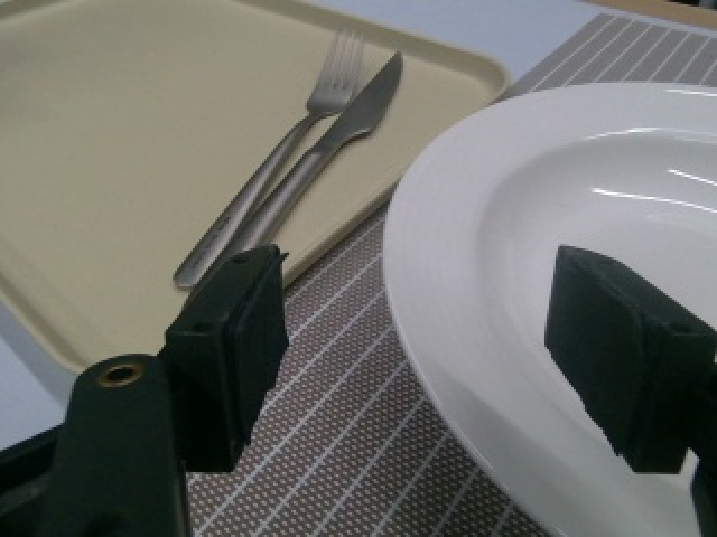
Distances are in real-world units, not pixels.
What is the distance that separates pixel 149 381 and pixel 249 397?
0.056ft

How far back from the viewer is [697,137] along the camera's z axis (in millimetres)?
196

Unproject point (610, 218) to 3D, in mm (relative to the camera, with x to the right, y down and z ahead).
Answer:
(103, -21, 194)

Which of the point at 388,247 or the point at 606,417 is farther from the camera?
the point at 388,247

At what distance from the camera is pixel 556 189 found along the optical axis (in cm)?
19.7

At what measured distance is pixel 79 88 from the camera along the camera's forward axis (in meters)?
0.310

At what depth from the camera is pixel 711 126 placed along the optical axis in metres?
0.196

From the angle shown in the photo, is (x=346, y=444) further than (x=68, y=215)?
No

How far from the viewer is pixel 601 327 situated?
8.0cm

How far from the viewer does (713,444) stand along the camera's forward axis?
0.065 metres

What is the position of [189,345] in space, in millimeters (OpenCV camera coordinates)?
(-24, 11, 70)

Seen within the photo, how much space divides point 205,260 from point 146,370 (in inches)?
5.32

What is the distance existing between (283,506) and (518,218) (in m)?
0.129

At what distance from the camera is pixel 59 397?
0.165 meters

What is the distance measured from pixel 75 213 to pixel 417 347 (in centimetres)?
18.1

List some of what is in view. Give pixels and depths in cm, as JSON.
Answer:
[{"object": "round white ceramic plate", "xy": [621, 211], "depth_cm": 19.6}]

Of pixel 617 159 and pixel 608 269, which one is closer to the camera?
pixel 608 269

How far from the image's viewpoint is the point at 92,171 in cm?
24.8
